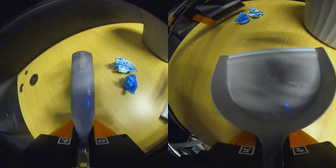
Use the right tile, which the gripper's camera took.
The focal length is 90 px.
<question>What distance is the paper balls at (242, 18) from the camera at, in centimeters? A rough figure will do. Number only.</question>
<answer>20</answer>
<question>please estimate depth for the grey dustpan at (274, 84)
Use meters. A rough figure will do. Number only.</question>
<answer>0.14</answer>
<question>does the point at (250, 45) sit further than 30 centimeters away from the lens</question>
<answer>No.</answer>
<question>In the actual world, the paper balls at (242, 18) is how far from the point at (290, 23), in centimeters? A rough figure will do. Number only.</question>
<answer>14</answer>
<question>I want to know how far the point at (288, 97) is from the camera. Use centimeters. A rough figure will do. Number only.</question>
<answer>13</answer>
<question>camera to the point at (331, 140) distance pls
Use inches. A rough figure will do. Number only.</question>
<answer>3</answer>
